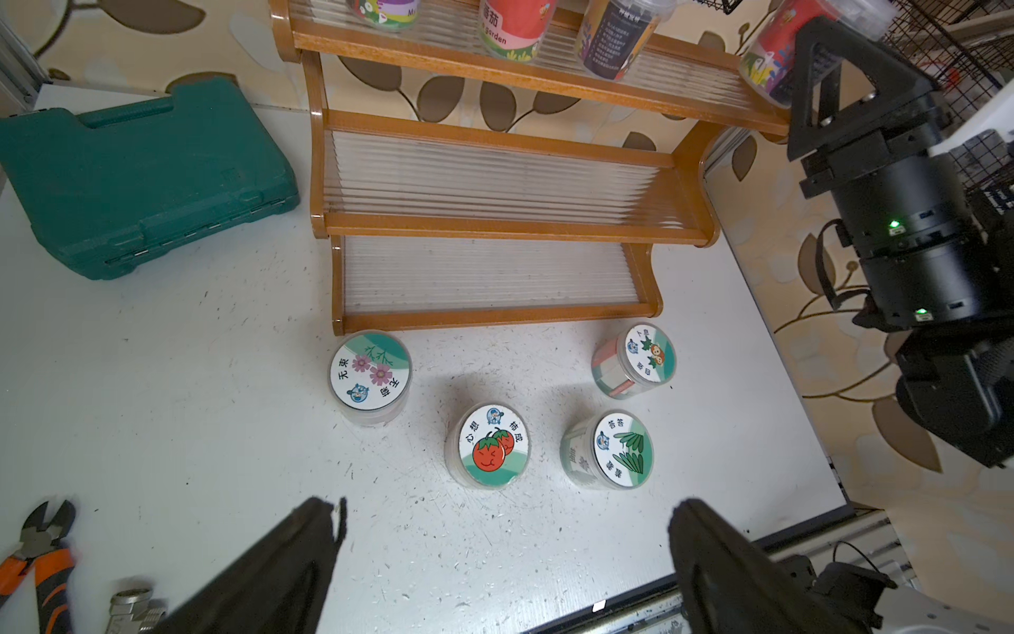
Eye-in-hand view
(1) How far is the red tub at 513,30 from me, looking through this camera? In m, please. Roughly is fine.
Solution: 0.27 m
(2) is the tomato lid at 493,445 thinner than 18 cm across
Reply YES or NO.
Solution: YES
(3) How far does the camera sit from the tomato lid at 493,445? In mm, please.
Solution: 366 mm
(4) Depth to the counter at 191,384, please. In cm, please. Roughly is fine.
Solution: 38 cm
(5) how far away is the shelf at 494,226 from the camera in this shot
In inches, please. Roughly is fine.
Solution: 15 in
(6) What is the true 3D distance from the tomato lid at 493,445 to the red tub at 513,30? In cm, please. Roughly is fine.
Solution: 34 cm
